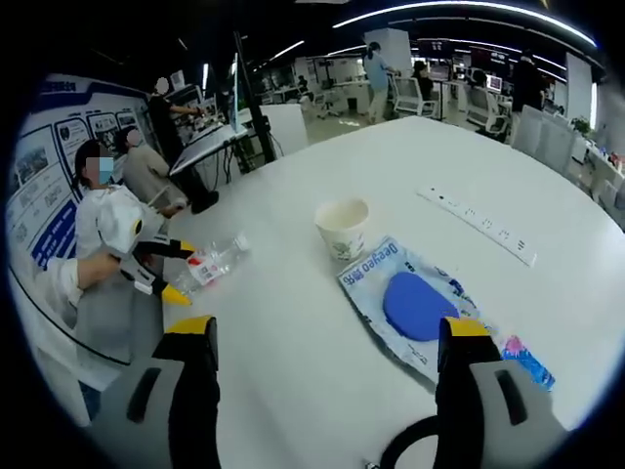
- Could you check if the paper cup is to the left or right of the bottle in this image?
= right
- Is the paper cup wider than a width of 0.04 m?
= yes
